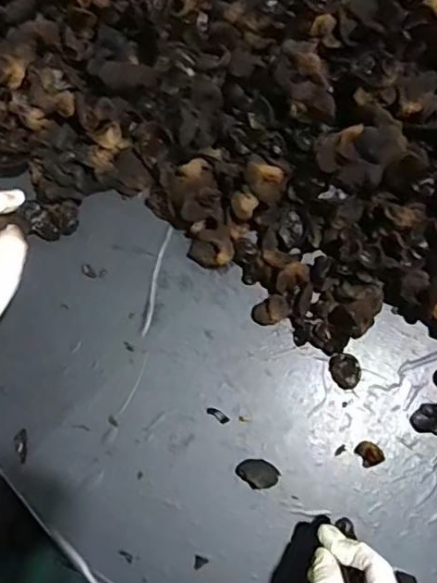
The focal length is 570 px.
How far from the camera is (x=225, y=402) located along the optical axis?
0.514 metres

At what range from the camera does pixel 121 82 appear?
529 mm

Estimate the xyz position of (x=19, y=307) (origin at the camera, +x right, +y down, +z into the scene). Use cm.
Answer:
(-18.8, 1.5, 53.5)

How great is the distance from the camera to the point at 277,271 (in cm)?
52.1

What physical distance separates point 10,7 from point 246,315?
369 millimetres

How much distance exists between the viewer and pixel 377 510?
1.627 ft

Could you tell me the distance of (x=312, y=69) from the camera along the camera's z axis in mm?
457

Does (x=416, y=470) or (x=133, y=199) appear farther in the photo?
(x=133, y=199)

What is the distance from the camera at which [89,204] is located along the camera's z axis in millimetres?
552

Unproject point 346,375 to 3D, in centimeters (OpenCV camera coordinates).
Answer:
(11.5, 7.5, 51.9)

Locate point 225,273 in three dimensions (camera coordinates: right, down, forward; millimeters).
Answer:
(7, -17, 541)

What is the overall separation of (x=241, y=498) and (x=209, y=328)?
0.150 meters

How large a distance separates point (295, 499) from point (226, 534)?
0.066 meters

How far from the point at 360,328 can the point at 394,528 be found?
0.171 metres

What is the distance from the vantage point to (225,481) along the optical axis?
49.8 cm

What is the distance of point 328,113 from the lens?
1.588 feet

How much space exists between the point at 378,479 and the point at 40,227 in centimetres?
38.0

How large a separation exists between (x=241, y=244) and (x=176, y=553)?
275 millimetres

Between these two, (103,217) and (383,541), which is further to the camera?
(103,217)

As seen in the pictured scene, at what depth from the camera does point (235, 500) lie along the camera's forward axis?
0.495 meters

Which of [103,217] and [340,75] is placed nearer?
[340,75]
